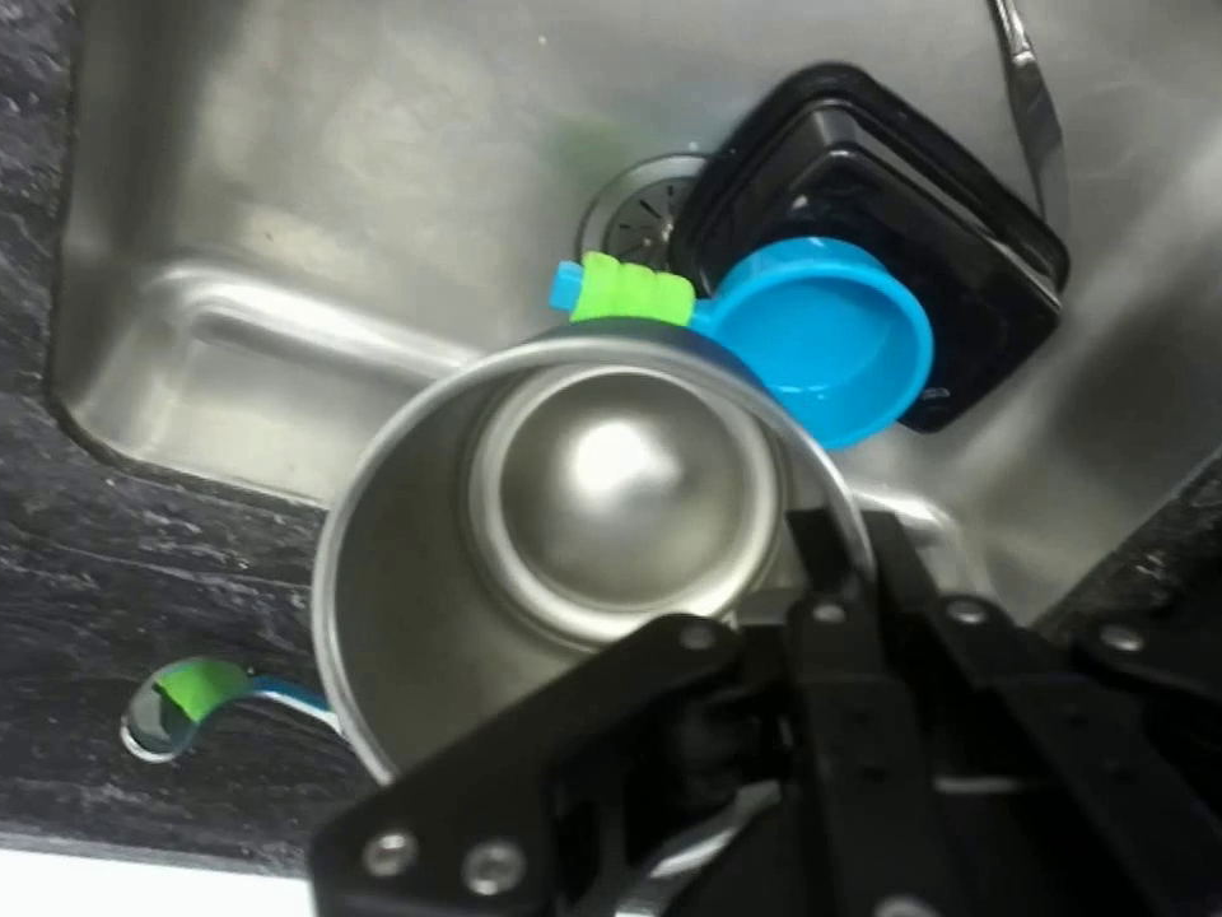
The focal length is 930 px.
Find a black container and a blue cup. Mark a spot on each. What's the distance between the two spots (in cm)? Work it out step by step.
Black container: pixel (948, 242), depth: about 48.1 cm
Blue cup: pixel (821, 344), depth: about 50.7 cm
Gap in the image plane: about 7.9 cm
Depth gap = 50.7 - 48.1 = 2.6 cm
Total distance = sqrt(gap in the image plane^2 + depth gap^2) = sqrt(7.9^2 + 2.6^2) = 8.3 cm
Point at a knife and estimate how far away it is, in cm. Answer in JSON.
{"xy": [1031, 121], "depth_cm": 47.8}
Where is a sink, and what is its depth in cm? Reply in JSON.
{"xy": [350, 180], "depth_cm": 46.7}
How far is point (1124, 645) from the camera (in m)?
0.119
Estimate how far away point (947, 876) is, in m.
0.073
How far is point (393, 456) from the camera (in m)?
0.166
